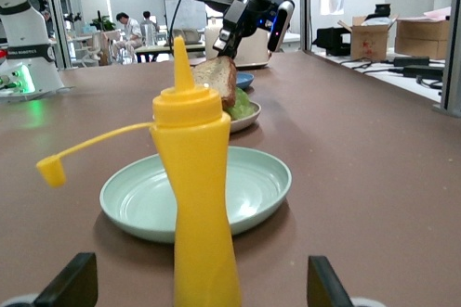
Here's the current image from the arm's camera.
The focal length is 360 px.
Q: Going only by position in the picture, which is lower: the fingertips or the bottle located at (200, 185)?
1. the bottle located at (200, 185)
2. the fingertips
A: 2. the fingertips
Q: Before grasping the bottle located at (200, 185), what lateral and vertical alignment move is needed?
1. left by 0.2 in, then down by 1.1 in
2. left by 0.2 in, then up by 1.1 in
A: 2. left by 0.2 in, then up by 1.1 in
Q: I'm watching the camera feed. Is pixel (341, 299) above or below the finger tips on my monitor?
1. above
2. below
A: 2. below
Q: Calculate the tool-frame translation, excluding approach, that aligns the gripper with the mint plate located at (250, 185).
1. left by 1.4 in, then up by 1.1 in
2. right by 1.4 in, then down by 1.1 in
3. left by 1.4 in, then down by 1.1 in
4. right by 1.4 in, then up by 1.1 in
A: 2. right by 1.4 in, then down by 1.1 in
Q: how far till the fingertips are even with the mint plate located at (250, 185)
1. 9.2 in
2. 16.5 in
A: 1. 9.2 in
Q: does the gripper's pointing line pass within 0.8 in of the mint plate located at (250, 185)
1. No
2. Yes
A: 1. No
